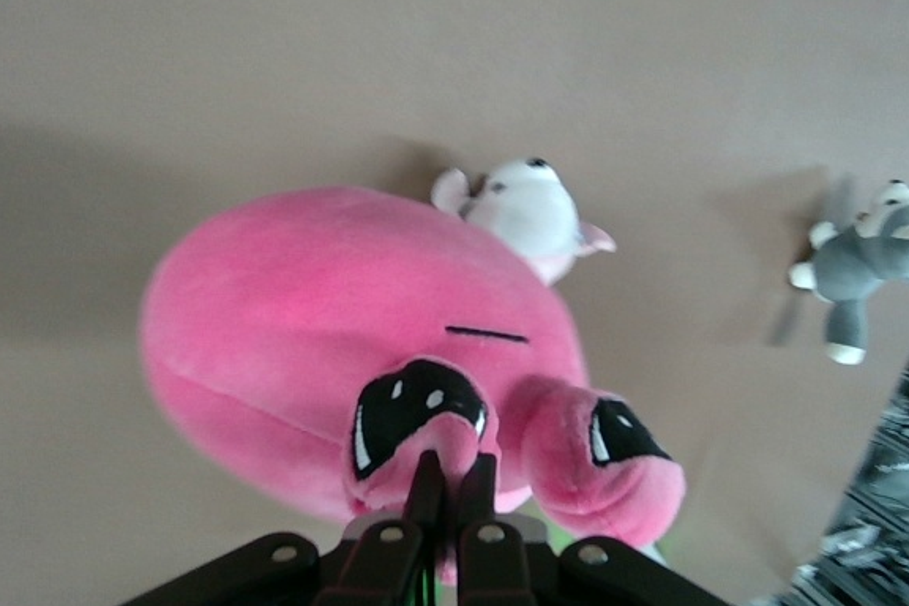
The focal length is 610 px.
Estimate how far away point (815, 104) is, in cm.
84.2
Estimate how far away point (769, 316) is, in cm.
96.3
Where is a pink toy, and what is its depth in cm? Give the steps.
Pixel: (336, 332)
Endpoints: (141, 336), (585, 374)
Apparent size = sqrt((585 - 141)^2 + (374 - 336)^2) = 446 px
Physical size: about 15.3 cm
Depth = focal length * physical size / apparent size = 610 * 15.3 / 446 = 20.9 cm
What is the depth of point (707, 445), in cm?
100.2
